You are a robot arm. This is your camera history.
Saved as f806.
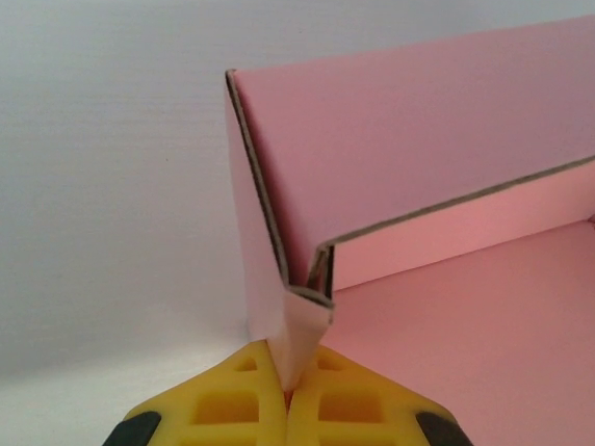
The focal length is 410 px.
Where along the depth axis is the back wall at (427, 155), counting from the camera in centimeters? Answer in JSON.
{"result_cm": 6.9}
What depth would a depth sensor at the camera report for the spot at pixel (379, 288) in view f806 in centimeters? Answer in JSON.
{"result_cm": 14.3}
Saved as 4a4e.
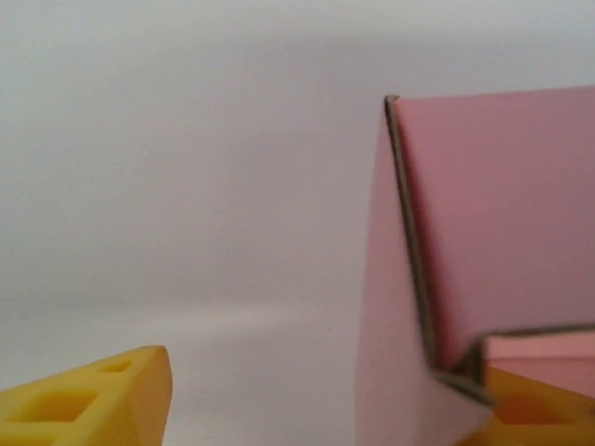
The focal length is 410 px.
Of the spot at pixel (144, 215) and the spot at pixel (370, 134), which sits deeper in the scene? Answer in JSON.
{"result": "spot at pixel (370, 134)"}
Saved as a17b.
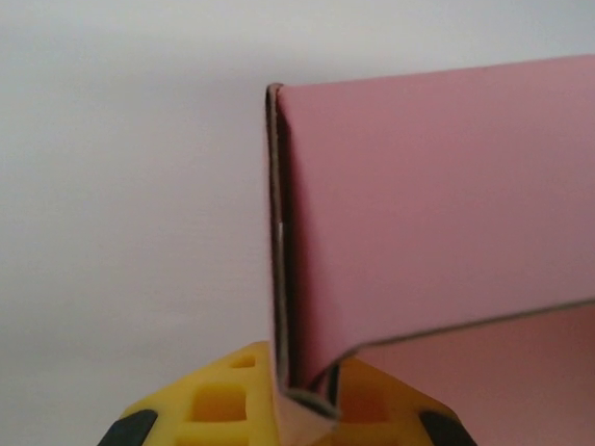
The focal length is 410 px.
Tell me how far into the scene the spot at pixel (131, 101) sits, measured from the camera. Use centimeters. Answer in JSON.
{"result_cm": 24.0}
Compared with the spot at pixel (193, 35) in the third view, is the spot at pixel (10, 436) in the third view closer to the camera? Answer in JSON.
{"result": true}
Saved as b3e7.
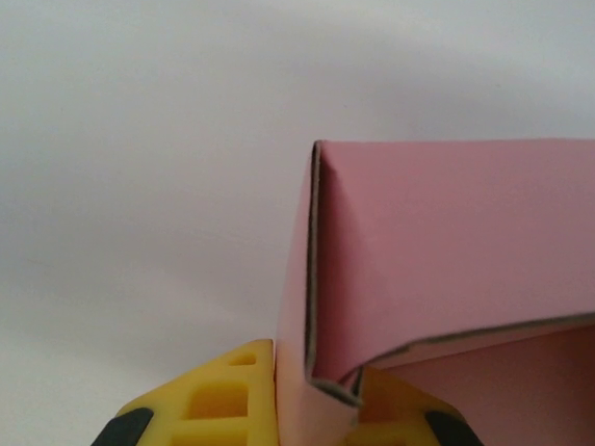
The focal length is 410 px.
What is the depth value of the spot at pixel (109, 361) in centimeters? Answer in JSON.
{"result_cm": 19.9}
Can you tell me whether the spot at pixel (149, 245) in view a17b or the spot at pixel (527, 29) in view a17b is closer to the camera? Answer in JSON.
{"result": "spot at pixel (149, 245) in view a17b"}
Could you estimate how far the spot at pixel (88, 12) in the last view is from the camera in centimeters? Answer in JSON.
{"result_cm": 24.9}
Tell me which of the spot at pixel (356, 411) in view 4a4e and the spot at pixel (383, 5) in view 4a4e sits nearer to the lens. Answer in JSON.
{"result": "spot at pixel (356, 411) in view 4a4e"}
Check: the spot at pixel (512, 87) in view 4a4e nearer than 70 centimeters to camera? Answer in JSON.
{"result": true}
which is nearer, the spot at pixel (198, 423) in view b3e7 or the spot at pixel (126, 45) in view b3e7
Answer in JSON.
{"result": "spot at pixel (198, 423) in view b3e7"}
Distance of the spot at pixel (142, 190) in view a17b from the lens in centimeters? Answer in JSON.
{"result_cm": 22.2}
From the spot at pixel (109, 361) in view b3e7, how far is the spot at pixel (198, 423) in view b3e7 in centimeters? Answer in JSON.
{"result_cm": 16.3}
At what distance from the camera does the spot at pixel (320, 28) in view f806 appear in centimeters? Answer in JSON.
{"result_cm": 16.1}
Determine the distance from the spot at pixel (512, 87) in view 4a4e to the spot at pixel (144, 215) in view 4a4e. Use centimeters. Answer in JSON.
{"result_cm": 24.8}
